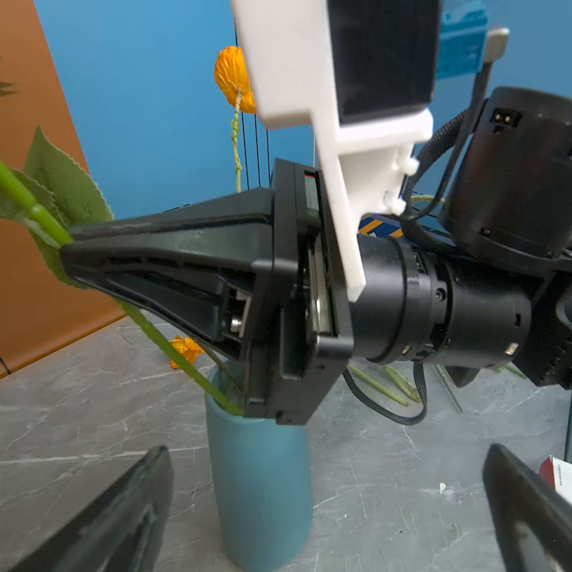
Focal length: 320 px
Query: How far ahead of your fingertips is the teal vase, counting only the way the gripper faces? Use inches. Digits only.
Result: 3.7
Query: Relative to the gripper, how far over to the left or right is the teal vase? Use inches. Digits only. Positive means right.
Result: -1.9
